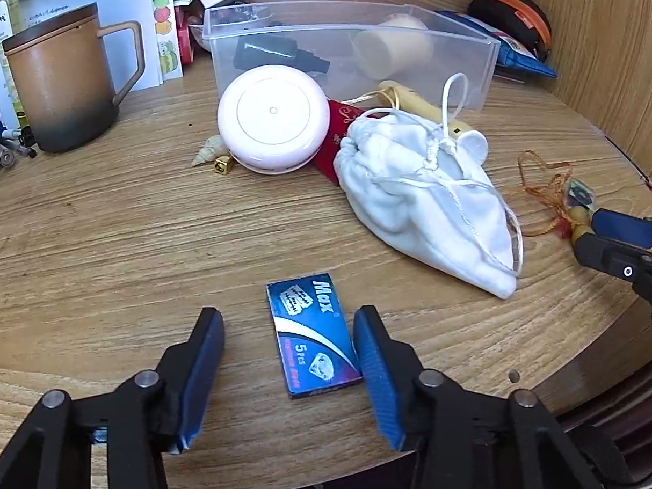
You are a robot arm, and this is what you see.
- To get to the blue blade box at x=314, y=335, must the white pouch move right or left in the picture?
= left
- What is the depth of the brown mug relative to the blue blade box at x=314, y=335, as seen from the camera: closer or farther?
= farther
- Considering the gripper fingers open to 8 cm, is the pink round case at x=273, y=119 narrow enough to fit between them?
= yes
